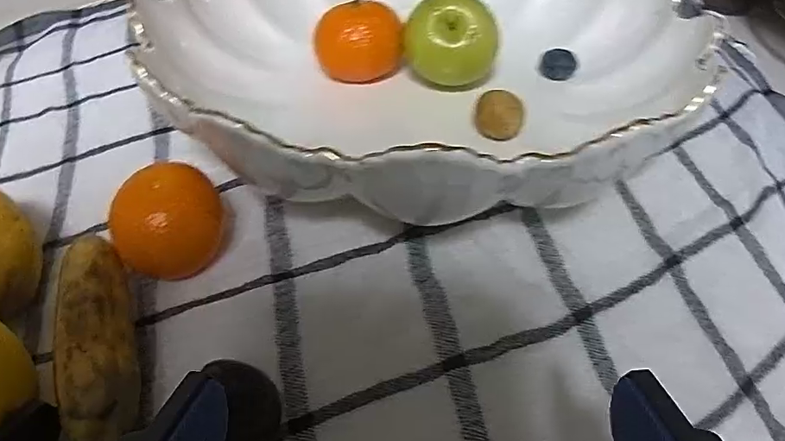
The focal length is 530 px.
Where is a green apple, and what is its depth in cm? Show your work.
Position in the image: (451, 29)
Edge pixels: (403, 40), (498, 40)
Span in the image = 498 - 403 = 95 px
True span ~ 4.7 cm
Depth = focal length * true span / span in the image = 530 * 4.7 / 95 = 26.2 cm
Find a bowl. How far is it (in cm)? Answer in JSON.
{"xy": [225, 64], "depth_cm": 26.4}
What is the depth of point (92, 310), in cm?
15.2
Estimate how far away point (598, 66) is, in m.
0.28
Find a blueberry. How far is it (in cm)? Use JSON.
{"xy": [556, 64], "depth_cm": 28.2}
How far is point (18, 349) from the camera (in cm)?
13.0
